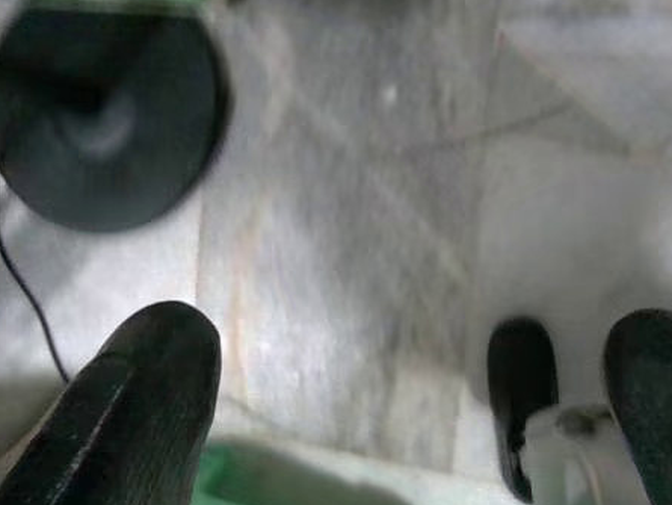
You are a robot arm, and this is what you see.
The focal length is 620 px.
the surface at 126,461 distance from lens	6.6cm
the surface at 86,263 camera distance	77.9cm
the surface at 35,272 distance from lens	80.0cm
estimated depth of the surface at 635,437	9.4cm
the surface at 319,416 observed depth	71.2cm
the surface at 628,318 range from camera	9.9cm
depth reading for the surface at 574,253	64.4cm
